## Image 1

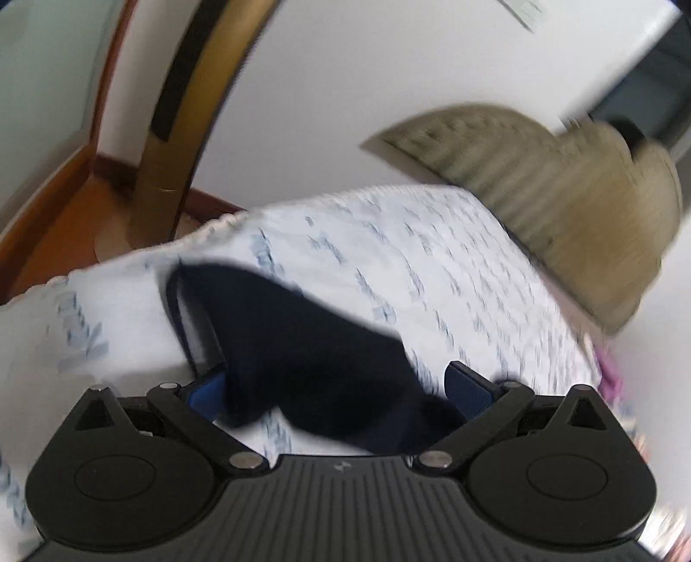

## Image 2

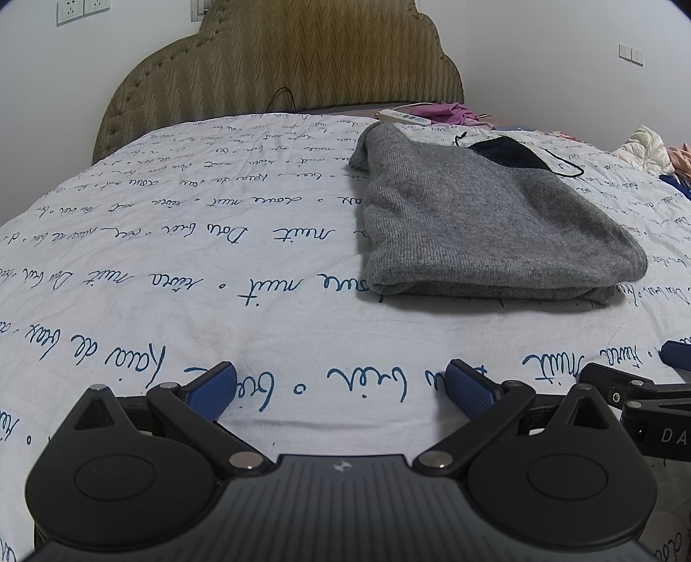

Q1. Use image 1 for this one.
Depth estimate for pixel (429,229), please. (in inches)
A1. 15.5 inches

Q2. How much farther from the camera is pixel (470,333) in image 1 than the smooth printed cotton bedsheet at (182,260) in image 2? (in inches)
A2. 4.6 inches

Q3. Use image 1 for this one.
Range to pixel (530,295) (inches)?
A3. 22.8 inches

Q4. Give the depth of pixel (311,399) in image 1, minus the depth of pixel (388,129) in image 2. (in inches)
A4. -5.3 inches

